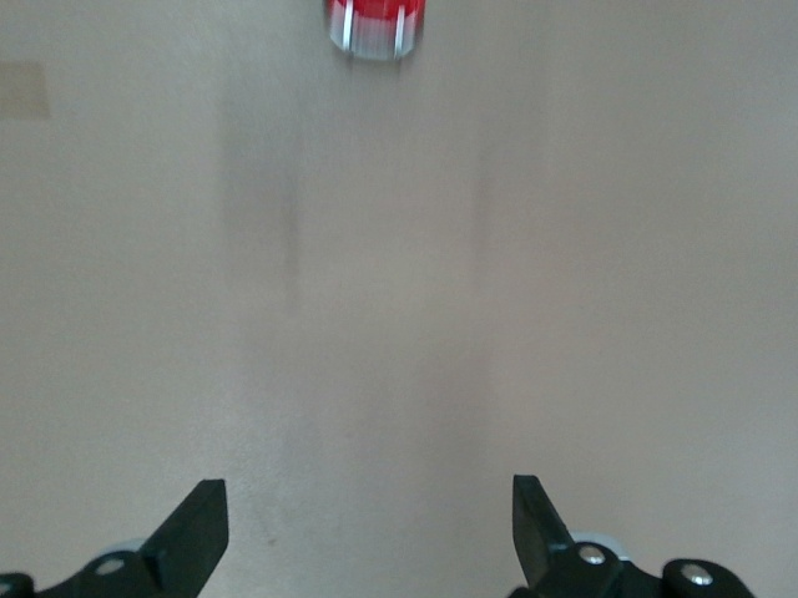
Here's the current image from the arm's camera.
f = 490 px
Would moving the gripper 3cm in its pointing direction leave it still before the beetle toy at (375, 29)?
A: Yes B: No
A
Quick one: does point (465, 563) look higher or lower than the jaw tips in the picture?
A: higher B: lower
B
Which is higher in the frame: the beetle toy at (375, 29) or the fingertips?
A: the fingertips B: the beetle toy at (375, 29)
B
